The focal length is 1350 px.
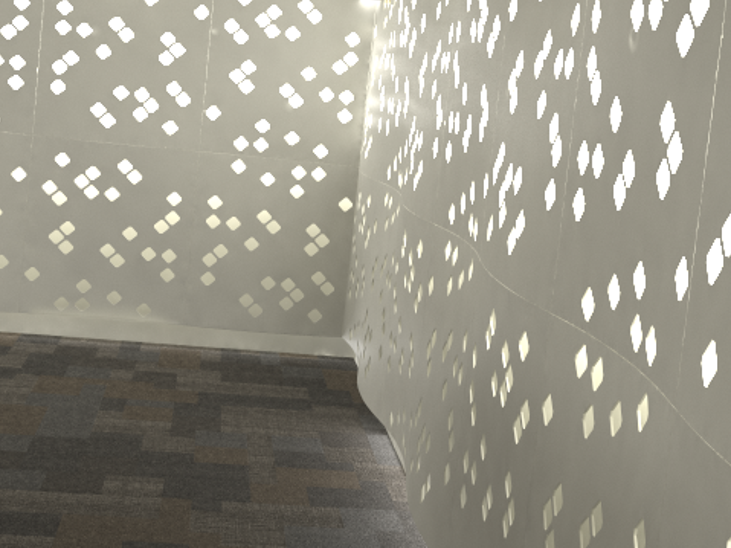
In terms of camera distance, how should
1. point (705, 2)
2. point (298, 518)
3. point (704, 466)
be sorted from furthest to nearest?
point (298, 518) → point (705, 2) → point (704, 466)

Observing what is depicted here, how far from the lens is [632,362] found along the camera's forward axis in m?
1.79

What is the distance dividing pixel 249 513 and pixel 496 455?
3.67 ft

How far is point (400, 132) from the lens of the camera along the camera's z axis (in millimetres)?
4117

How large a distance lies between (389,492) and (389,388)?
0.33 metres

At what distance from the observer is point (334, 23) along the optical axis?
16.3 ft

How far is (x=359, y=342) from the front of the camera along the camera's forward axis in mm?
4713

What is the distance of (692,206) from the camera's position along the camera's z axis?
1.56 metres

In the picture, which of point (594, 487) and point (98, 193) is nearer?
point (594, 487)

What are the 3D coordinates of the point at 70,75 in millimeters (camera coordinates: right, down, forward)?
(-1061, -717, 4906)

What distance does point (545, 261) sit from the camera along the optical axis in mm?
2187

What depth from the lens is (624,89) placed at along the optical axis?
184 centimetres

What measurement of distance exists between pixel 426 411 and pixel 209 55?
2.22m

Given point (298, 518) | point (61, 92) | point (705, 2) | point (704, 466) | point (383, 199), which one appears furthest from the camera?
point (61, 92)

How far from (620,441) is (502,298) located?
64 cm

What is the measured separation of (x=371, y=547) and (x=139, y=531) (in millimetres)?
540

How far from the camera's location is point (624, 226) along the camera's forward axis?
1835mm

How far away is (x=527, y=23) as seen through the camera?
8.24 feet

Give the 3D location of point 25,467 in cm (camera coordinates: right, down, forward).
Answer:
(-88, 50, 358)

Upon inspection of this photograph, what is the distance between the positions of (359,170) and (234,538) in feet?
6.52

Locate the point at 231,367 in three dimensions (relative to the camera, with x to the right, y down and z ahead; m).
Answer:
(-0.48, 0.34, 4.96)

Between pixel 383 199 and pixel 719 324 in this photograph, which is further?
pixel 383 199

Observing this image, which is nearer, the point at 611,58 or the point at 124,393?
the point at 611,58
